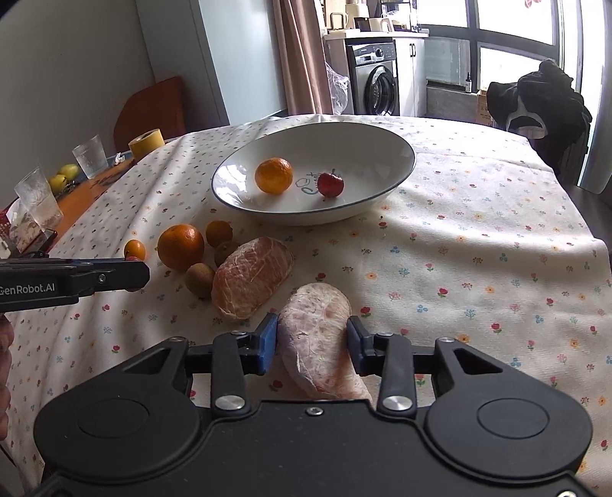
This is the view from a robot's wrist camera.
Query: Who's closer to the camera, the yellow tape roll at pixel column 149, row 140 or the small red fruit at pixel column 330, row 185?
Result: The small red fruit.
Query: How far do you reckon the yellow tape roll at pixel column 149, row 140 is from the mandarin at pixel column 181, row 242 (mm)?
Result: 445 millimetres.
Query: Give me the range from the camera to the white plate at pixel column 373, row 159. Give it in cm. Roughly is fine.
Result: 30 centimetres.
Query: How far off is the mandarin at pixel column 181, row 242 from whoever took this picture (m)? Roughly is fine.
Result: 0.22 metres.
